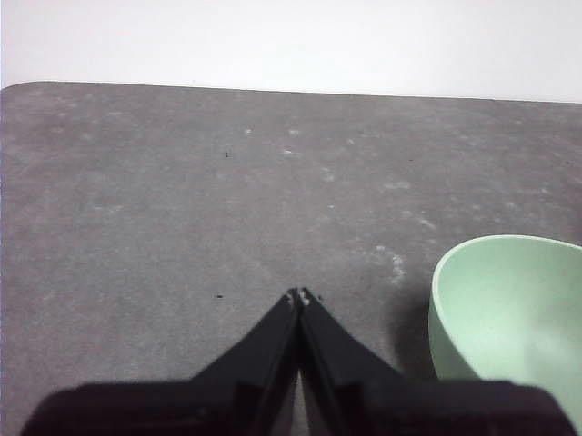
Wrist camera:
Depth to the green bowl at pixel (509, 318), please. 27.3 cm
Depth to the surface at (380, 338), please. 28.1 cm
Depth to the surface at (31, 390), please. 22.8 cm
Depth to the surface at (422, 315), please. 30.2 cm
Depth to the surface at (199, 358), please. 25.5 cm
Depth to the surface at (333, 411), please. 7.4 cm
